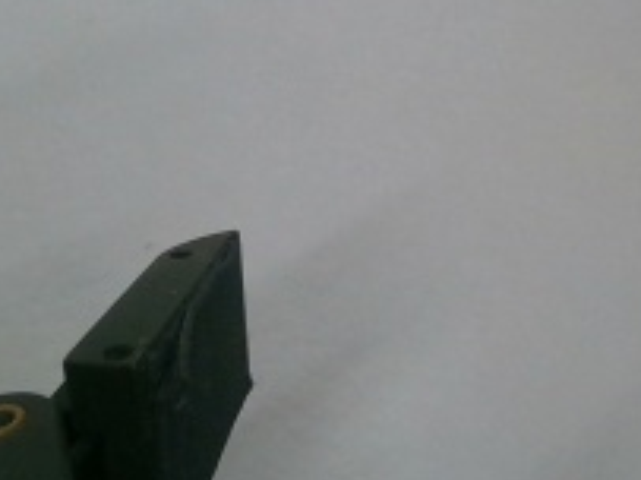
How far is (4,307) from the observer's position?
0.146m

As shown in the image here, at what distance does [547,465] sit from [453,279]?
52 mm

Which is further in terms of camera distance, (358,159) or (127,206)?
(358,159)

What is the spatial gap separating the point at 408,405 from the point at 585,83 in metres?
0.134

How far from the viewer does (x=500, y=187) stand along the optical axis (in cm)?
19.5

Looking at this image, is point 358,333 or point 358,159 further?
point 358,159

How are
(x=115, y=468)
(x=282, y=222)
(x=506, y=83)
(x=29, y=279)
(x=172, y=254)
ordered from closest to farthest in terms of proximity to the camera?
1. (x=115, y=468)
2. (x=172, y=254)
3. (x=29, y=279)
4. (x=282, y=222)
5. (x=506, y=83)

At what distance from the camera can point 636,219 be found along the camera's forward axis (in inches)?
7.99

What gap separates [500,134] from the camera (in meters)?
0.205

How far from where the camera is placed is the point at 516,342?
0.563 ft

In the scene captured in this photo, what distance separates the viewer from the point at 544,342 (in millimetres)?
174

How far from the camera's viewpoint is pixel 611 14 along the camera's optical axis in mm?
248

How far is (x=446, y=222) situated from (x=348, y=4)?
78 millimetres

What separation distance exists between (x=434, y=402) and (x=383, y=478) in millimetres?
22

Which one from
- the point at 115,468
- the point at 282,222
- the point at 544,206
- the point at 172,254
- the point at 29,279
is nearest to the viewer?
the point at 115,468

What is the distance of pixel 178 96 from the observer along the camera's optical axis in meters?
0.181

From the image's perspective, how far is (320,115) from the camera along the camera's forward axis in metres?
0.190

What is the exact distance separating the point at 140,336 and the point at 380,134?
129mm

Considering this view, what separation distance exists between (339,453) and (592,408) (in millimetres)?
69

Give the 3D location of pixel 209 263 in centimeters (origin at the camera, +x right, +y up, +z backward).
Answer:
(-1.4, -0.3, -9.3)

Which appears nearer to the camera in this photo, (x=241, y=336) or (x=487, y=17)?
(x=241, y=336)

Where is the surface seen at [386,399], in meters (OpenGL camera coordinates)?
(0.016, -0.037, -0.156)

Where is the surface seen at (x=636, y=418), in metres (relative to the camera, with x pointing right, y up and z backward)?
(0.083, -0.047, -0.170)
